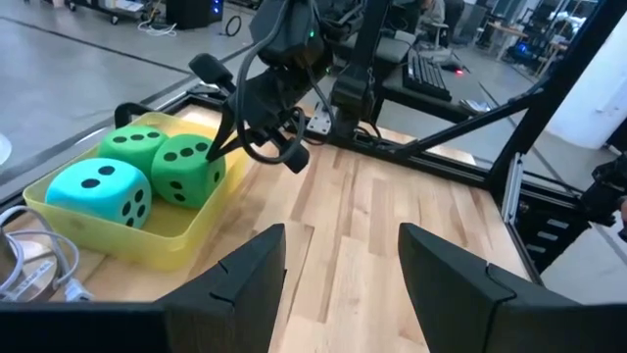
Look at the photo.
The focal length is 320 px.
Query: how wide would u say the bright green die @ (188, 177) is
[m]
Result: 0.092 m.
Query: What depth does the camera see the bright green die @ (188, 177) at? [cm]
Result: 42.7 cm.
